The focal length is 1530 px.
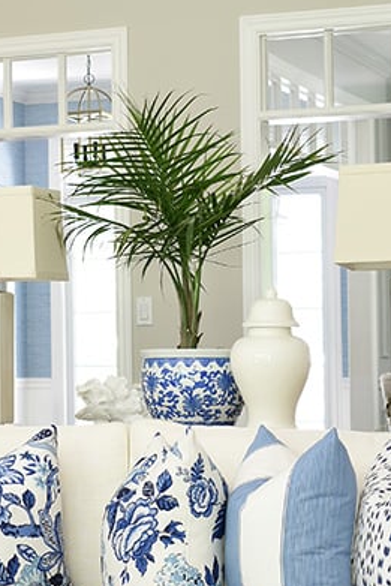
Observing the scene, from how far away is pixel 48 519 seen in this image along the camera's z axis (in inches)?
137

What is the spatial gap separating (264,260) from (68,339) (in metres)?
4.08

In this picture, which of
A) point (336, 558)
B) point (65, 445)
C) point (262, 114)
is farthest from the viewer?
point (262, 114)

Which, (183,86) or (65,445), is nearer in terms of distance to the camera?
(65,445)

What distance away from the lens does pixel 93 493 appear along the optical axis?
367 centimetres

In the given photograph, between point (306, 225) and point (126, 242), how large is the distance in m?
4.88

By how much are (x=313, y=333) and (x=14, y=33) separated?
11.5ft

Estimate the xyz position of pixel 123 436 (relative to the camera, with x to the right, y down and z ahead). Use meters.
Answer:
(-0.17, 0.35, 3.71)

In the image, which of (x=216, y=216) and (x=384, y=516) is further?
(x=216, y=216)

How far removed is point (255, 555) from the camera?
322 centimetres

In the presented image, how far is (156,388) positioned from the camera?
4044 millimetres

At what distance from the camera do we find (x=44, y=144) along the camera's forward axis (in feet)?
32.8

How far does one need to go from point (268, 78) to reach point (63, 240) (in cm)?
187

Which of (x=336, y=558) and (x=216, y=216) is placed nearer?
(x=336, y=558)

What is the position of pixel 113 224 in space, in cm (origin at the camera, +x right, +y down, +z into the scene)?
(-21, -18, 399)

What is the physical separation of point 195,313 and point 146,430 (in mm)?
624

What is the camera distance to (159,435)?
11.7ft

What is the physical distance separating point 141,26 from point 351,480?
3.12m

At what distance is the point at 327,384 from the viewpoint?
9.11m

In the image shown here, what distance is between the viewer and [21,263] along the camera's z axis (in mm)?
4148

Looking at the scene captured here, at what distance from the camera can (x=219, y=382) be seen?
402 cm

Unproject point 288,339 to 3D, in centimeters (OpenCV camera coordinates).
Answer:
(24, 12, 393)

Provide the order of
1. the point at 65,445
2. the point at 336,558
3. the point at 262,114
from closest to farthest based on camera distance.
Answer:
the point at 336,558, the point at 65,445, the point at 262,114
